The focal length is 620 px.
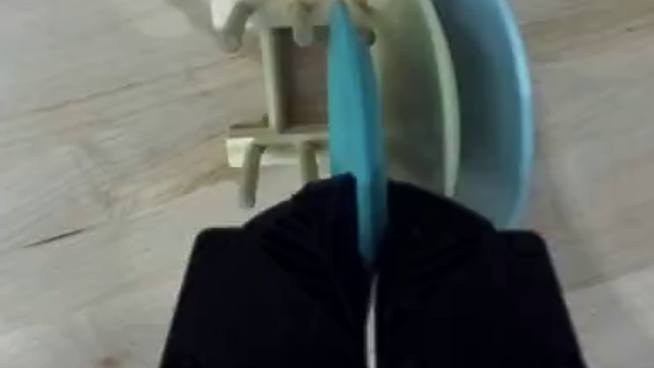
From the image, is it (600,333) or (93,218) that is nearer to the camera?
(93,218)

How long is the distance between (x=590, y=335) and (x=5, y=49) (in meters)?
0.36

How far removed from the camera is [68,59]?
0.29 meters

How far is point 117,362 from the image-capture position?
14.50 inches

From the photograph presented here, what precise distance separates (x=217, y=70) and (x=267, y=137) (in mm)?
41

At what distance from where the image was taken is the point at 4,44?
290 millimetres

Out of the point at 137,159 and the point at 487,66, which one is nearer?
the point at 487,66

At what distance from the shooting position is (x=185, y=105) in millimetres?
306

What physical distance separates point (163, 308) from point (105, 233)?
54 millimetres

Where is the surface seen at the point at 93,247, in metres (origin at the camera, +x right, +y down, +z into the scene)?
(-0.123, 0.033, 0.336)

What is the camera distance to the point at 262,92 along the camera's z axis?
305mm

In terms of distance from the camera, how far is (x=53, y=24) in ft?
0.94

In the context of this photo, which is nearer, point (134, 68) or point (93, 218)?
point (134, 68)

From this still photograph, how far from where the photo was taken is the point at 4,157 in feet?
1.03

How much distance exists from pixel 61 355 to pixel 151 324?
0.05 meters

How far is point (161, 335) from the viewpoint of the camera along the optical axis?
362mm

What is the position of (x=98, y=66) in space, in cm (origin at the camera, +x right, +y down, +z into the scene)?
(-10.7, -5.6, 29.6)

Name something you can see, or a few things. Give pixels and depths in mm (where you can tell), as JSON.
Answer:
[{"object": "paler blue plate", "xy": [487, 85], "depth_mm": 219}, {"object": "cream plate", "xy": [411, 76]}, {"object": "turquoise plate", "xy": [352, 125]}, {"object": "rack", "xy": [281, 85], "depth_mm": 295}]
